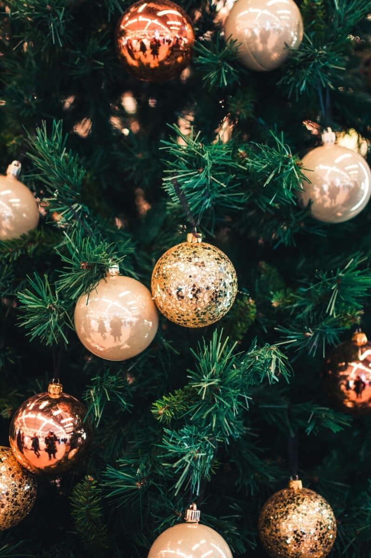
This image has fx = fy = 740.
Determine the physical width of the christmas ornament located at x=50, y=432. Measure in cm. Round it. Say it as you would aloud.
eight centimetres
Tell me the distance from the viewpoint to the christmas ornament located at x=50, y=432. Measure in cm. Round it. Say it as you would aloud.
seventy-one centimetres
